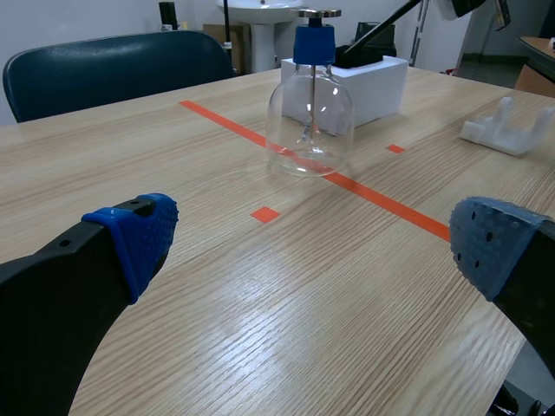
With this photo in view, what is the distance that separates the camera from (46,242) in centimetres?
27.0

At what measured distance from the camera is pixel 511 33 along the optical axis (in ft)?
12.226

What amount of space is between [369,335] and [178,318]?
0.121 m

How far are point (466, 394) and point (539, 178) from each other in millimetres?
311

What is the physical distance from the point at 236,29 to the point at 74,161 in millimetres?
2389

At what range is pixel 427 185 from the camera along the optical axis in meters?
0.360

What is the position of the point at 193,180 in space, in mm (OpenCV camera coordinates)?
(-90, -35, 354)

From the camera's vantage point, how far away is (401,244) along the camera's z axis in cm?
28.0

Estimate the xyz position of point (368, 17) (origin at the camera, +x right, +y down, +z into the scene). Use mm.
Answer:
(641, -1440, 2473)

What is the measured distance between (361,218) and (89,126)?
39.0 cm

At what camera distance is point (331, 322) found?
21.7 centimetres

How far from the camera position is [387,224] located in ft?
0.995

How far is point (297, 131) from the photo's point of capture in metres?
0.326

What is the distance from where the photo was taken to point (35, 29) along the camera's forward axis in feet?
3.623

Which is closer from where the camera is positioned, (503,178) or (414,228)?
(414,228)

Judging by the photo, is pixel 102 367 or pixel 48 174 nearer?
pixel 102 367

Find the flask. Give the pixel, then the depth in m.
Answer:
(311,104), 0.315 m

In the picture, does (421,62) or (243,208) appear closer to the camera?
(243,208)
